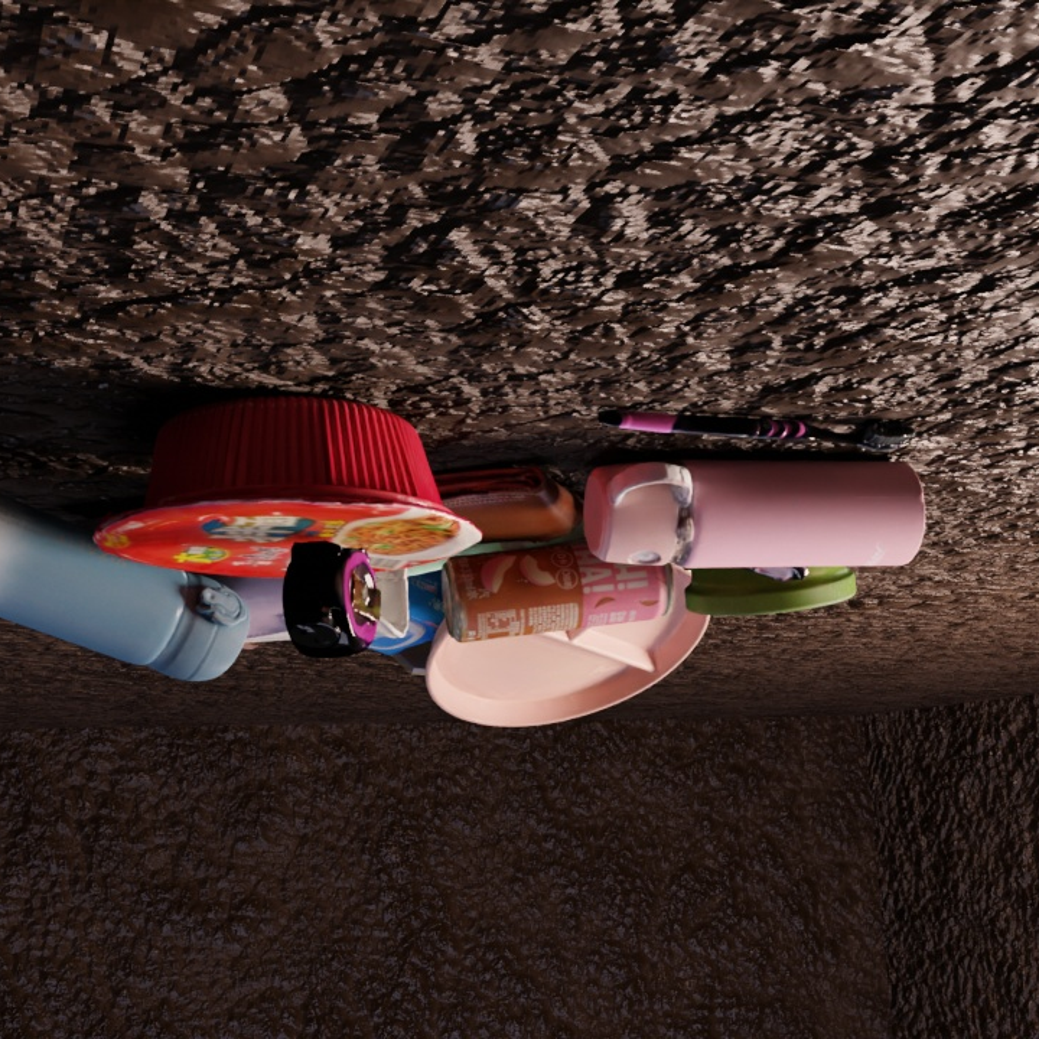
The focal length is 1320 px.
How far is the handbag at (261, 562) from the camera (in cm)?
86.9
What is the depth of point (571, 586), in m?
0.848
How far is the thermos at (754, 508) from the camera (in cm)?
78.9
